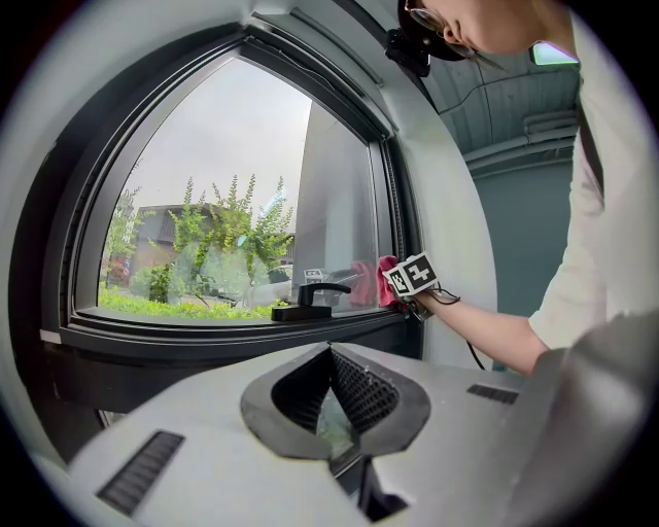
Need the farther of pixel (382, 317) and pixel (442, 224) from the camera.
The more distant is pixel (442, 224).
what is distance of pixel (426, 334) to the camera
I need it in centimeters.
Around 43.9 centimeters.
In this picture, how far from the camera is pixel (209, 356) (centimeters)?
12.0 centimeters or so.
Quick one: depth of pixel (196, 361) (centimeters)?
11.1 centimeters.
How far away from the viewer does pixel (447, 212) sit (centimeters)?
Depth: 43.8 centimeters.
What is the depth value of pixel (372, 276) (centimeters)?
54.8 centimeters.
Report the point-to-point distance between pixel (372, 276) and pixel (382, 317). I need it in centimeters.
Somewhere around 21.0 centimeters.
